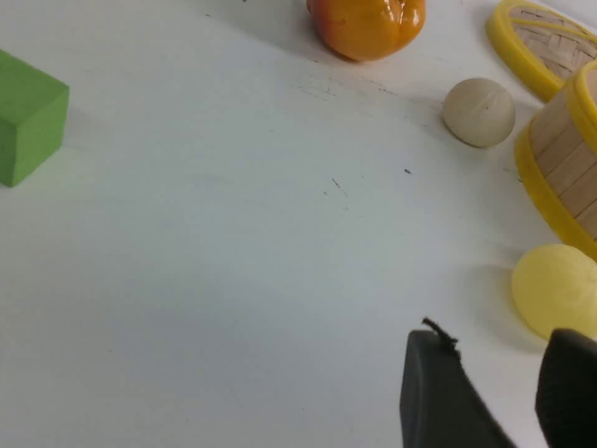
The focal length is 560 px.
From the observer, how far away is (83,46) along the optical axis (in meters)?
0.297

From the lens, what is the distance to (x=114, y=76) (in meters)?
0.291

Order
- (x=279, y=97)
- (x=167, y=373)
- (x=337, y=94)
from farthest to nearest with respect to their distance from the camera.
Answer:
1. (x=337, y=94)
2. (x=279, y=97)
3. (x=167, y=373)

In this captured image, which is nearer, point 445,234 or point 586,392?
point 586,392

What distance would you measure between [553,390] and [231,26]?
32.6cm

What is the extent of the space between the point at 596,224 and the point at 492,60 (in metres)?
0.229

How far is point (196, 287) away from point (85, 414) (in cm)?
6.7

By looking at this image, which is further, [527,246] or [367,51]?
[367,51]

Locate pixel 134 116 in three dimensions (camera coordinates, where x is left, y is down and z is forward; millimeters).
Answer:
(82, -54, 278)

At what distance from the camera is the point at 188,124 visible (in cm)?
29.2

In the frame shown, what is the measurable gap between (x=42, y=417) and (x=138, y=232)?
0.278ft

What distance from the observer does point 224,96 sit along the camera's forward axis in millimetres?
321

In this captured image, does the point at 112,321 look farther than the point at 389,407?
No

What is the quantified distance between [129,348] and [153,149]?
0.356ft

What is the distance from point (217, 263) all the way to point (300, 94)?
0.157m

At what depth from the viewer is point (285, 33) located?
0.400 meters

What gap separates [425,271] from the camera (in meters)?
0.294

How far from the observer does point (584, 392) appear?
100 millimetres

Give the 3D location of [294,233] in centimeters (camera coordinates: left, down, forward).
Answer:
(0.2, 0.5, 27.1)

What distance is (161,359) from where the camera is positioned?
0.654 feet

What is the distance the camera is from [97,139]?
25.7 cm

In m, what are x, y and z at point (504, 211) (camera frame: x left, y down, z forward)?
(-0.131, -0.008, 0.365)

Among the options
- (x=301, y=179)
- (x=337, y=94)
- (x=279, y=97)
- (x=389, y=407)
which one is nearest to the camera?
(x=389, y=407)
